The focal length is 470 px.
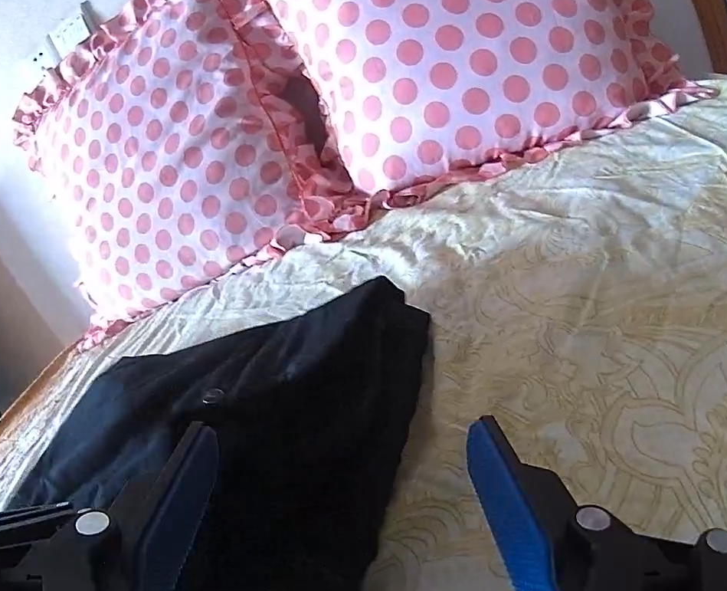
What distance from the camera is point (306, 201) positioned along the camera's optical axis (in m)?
0.56

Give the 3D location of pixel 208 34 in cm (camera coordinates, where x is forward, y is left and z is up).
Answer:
(52.8, 20.0, 34.5)

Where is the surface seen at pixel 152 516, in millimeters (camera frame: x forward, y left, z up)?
(74, 39, -41)

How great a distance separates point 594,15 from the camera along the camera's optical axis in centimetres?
39.0

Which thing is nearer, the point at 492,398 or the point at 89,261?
the point at 492,398

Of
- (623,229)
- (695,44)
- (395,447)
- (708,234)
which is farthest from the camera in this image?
(695,44)

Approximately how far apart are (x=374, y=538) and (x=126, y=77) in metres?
0.65

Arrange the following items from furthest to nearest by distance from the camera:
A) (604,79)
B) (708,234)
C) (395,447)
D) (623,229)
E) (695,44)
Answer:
1. (695,44)
2. (604,79)
3. (623,229)
4. (708,234)
5. (395,447)

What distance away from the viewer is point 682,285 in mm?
209

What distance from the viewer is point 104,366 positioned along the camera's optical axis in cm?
54.3

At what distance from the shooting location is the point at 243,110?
0.55 meters

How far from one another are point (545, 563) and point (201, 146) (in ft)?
1.97

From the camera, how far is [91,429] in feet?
1.04

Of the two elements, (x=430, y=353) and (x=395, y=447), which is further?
(x=430, y=353)

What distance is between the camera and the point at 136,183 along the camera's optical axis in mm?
591

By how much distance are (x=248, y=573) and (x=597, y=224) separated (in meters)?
0.29

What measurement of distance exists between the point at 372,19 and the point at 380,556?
48.4cm

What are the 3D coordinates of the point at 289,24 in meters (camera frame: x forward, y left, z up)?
(0.512, 0.088, 0.336)

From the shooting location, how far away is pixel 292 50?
557 mm

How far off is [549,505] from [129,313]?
28.13 inches

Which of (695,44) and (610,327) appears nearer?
(610,327)

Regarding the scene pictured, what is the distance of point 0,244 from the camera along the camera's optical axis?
31.66 inches

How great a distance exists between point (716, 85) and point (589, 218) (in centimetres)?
31.4
